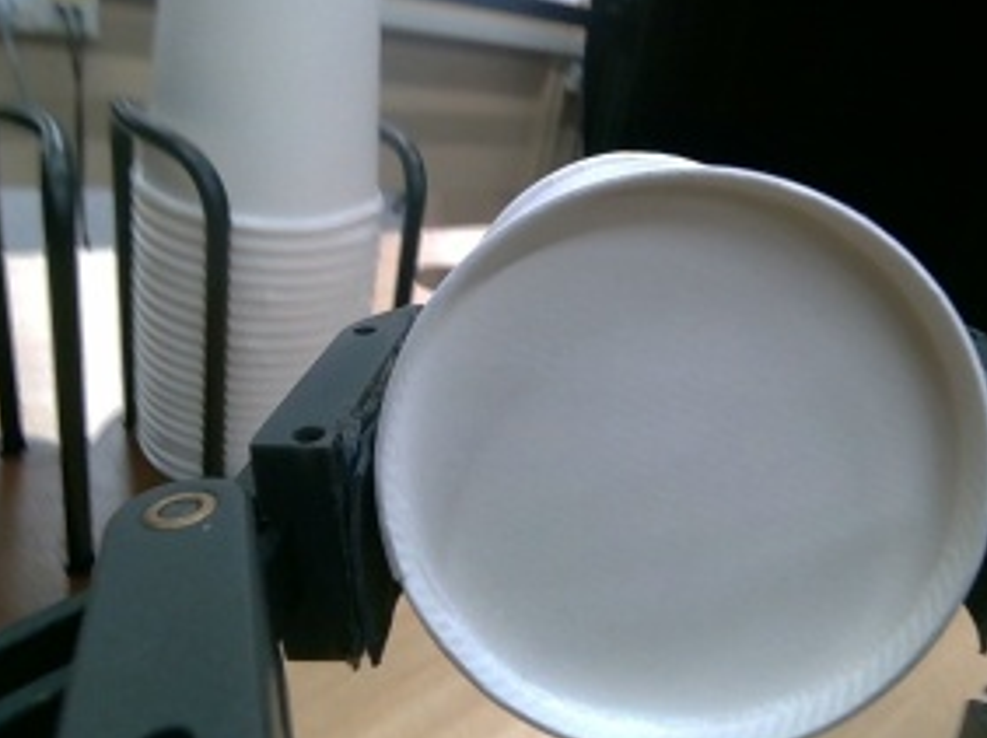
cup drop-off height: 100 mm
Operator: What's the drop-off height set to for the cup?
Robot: 100 mm
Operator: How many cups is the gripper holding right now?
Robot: It's holding one cup.
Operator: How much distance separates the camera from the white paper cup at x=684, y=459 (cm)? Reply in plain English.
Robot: 7.9 centimeters.
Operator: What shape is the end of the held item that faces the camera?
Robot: It's round, like a disc with a raised rim.
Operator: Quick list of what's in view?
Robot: A gripper holding a white paper cup, a stack of white paper cups, a dark metal rack and a wooden surface.
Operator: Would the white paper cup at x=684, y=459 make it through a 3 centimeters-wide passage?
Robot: no
